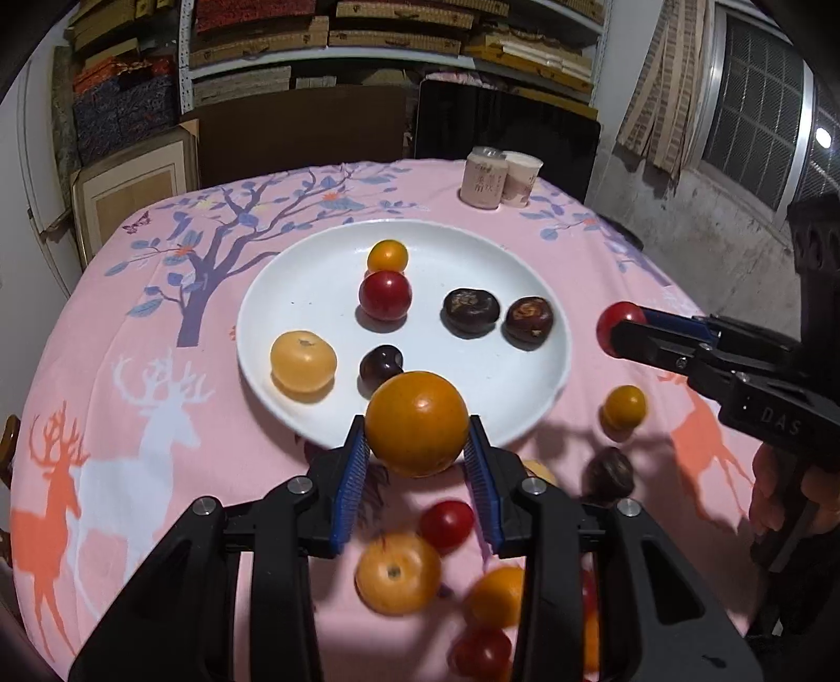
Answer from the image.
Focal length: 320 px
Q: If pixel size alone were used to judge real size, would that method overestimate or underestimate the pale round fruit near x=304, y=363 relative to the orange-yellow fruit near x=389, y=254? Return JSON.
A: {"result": "overestimate"}
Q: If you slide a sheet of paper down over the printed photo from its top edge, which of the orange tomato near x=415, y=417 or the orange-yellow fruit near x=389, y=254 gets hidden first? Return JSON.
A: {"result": "the orange-yellow fruit"}
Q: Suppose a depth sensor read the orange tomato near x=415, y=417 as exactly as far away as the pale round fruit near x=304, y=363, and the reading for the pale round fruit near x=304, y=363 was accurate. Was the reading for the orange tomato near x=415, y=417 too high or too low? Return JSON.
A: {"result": "too high"}
